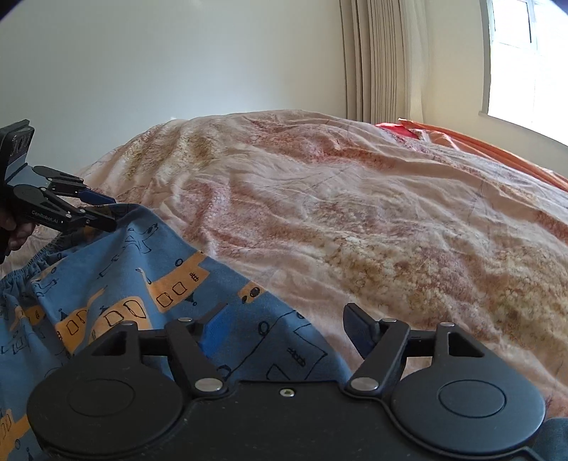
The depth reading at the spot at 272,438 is 0.041 metres.
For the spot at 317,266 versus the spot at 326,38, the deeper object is the spot at 326,38.
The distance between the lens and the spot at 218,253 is 0.238 metres.
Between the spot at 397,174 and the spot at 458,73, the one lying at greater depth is the spot at 458,73.
